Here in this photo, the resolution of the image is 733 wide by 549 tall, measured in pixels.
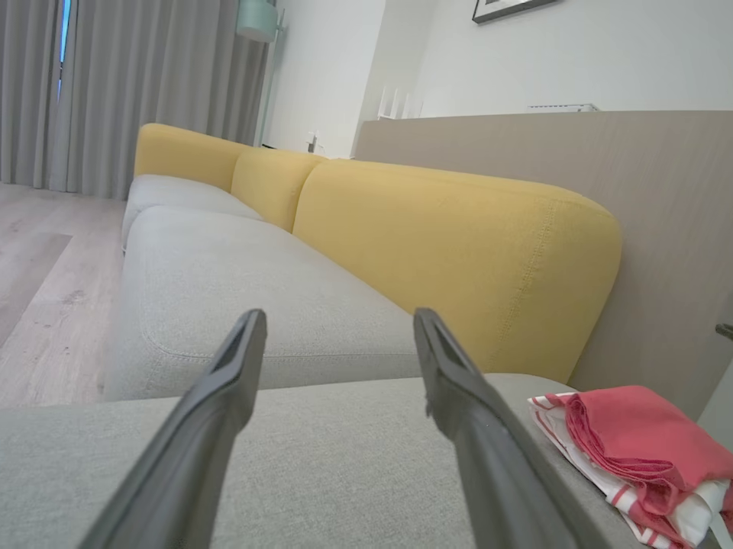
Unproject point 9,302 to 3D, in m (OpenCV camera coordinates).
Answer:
(-1.085, 0.082, 1.021)

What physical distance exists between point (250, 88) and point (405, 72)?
194.6 centimetres

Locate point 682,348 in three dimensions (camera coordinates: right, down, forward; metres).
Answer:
(0.608, 0.143, 0.742)

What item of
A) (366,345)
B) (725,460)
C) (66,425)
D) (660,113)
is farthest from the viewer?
(660,113)

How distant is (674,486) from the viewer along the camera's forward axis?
283 mm

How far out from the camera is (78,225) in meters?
1.969

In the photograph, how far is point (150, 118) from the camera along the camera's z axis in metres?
2.898

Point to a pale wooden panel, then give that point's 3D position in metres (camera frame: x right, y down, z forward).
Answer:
[688,213], at (0.626, -0.118, 0.760)

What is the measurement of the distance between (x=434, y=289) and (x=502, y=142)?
1.861 ft

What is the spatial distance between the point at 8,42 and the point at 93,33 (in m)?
0.547

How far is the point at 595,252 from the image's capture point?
0.744 m

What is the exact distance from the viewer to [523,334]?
72.2cm

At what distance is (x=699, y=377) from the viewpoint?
722mm

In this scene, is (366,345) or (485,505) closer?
(485,505)

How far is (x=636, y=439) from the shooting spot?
34.3cm

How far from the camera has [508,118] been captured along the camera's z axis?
3.698ft

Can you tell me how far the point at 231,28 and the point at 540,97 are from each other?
2803 millimetres

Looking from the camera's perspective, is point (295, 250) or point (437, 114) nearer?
point (295, 250)
